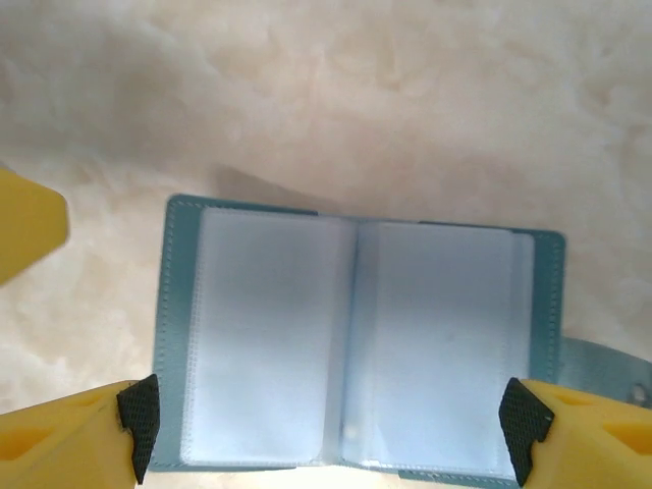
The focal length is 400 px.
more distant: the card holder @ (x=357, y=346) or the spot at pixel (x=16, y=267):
card holder @ (x=357, y=346)
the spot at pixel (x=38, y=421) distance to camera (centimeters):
7
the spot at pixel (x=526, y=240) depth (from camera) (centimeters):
16
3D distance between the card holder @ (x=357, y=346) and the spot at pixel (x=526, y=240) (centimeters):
8
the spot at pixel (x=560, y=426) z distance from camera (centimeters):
7
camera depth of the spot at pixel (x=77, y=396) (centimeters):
8
